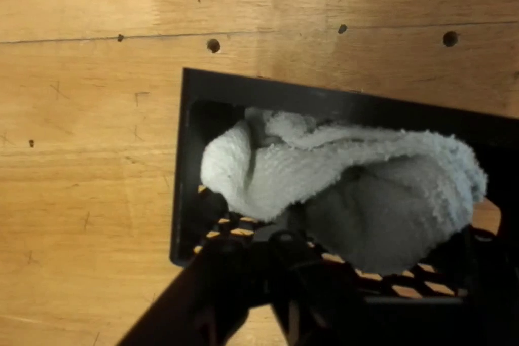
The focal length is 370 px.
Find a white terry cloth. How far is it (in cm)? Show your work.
Location: (392, 182)
Edges: (201, 175), (472, 211)
Span in the image = sqrt((472 - 201)**2 + (211 - 175)**2) = 273 px
Real span ~ 10.0 cm
Distance = focal length * real span / span in the image = 370 * 10.0 / 273 = 13.6 cm
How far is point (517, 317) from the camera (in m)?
0.08
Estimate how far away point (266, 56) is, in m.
0.26
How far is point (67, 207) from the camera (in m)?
0.30
